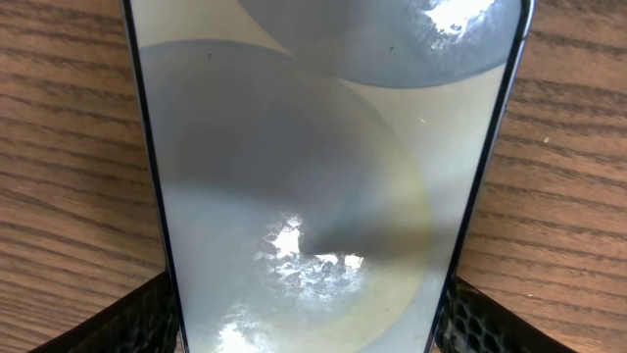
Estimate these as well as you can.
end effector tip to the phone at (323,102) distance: 57 mm.
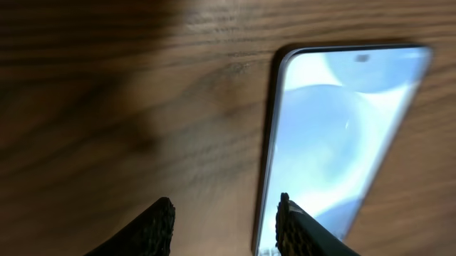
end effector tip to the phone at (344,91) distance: 73 mm.
